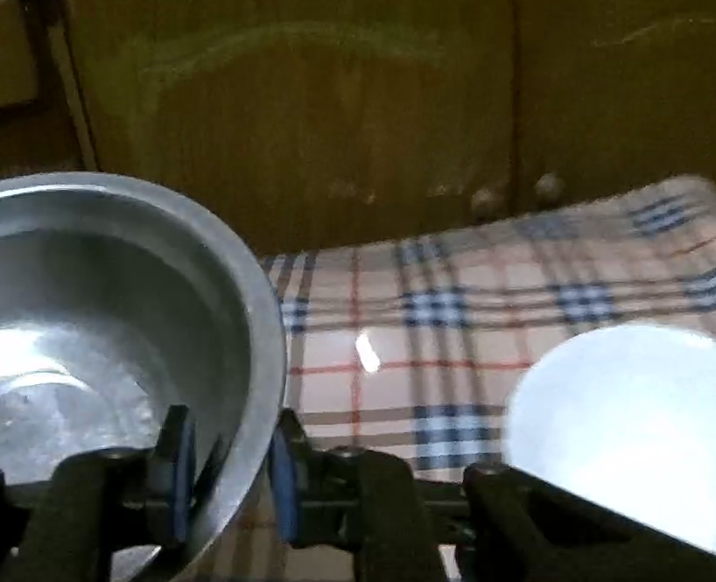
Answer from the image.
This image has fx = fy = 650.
Query: What's the depth of point [8, 312] in this frame, in mm? Roughly is fine.
Result: 191 mm.
Query: distance camera point [110, 47]
Give it in mm. Roughly is fine.
Result: 485 mm.
Query: Depth check: which is nearer the camera, point [424, 338] or point [299, 532]?
Result: Point [299, 532].
Query: Let me know the depth of point [619, 24]. Give it in mm. Roughly is fine.
Result: 472 mm.
Query: What is the Euclidean distance between point [299, 532] and point [8, 312], in mm? Roughly is fine.
Result: 145 mm.
Query: Give the depth of point [288, 34] relative to the camera. Give it in mm. Roughly is fine.
Result: 483 mm.
Query: Can you measure point [154, 61] to point [110, 47], in mm? Roughly is fine.
Result: 40 mm.
